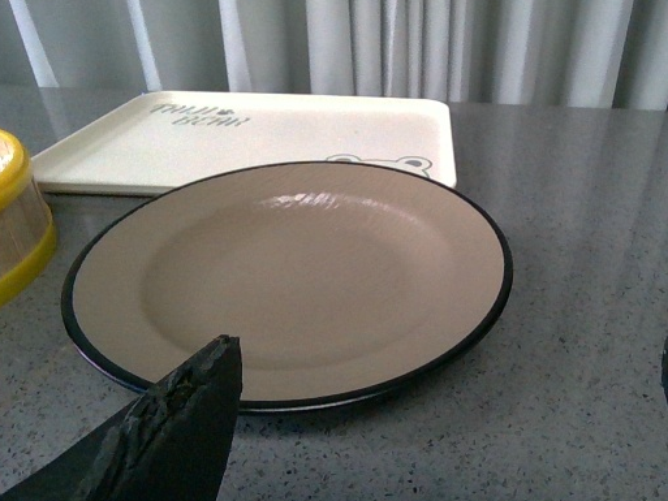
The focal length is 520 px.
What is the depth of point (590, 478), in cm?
21.5
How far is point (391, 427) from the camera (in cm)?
23.6
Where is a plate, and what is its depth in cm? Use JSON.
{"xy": [353, 275], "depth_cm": 30.3}
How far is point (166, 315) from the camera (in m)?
0.26
